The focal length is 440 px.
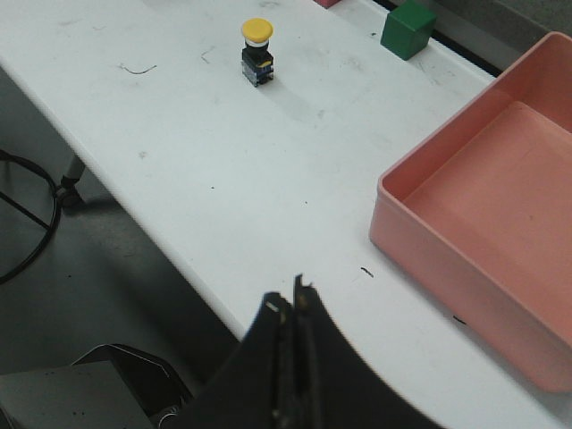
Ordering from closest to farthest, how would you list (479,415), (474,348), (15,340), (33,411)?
1. (479,415)
2. (474,348)
3. (33,411)
4. (15,340)

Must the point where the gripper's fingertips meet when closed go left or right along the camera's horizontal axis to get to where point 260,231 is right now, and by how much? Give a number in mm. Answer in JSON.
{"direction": "left", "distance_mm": 28}

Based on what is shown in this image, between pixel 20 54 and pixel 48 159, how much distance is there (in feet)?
3.191

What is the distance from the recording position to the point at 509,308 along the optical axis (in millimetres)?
349

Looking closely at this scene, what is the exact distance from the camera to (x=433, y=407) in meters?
0.389

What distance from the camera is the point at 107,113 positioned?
54.5cm

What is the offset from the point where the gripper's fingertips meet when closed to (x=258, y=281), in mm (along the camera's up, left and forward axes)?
(-46, 28, 327)

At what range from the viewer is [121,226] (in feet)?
4.440

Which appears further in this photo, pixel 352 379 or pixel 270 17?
pixel 270 17

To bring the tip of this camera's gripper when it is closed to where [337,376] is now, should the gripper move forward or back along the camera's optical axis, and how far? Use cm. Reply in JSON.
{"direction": "back", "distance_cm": 4.3}

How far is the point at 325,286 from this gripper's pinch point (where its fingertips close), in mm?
333

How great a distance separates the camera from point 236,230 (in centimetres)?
47.1

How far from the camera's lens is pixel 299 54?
0.613 metres

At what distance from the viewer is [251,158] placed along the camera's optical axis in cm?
52.0

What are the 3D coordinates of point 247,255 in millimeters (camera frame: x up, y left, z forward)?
(-53, 38, 457)

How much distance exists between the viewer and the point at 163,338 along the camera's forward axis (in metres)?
1.191

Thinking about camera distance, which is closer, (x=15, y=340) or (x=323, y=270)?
(x=323, y=270)

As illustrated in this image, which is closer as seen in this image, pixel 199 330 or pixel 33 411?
pixel 33 411

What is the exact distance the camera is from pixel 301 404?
8.4 centimetres

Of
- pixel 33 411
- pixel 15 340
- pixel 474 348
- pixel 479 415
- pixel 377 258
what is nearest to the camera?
pixel 479 415

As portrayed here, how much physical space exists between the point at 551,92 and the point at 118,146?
1.712 feet

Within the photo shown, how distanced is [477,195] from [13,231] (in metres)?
1.331

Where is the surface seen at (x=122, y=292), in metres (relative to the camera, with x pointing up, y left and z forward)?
(-0.250, 0.453, 1.249)

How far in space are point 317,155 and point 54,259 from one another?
1.067 meters

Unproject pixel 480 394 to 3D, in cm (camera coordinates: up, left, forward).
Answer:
(-17.0, -17.5, 39.5)

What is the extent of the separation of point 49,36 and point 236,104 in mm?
284

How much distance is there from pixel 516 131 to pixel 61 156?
137.7 cm
